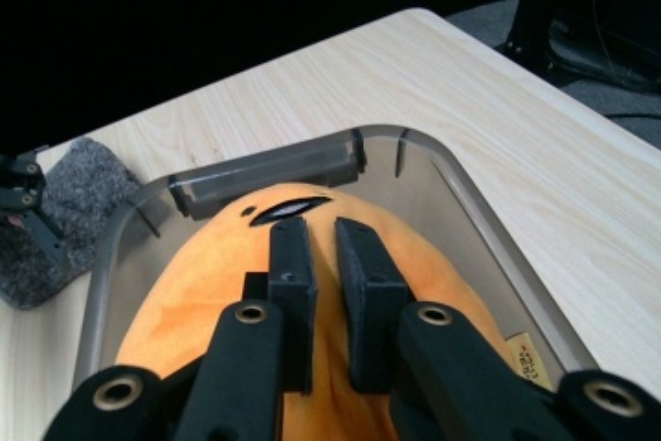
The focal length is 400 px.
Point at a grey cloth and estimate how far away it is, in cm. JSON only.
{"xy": [90, 182], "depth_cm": 35.4}
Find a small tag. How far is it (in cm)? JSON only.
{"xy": [520, 342], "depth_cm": 12.8}
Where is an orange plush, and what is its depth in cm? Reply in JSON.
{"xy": [335, 414], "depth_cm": 7.9}
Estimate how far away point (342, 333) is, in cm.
8.7
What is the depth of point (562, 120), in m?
0.350
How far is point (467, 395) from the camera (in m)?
0.051
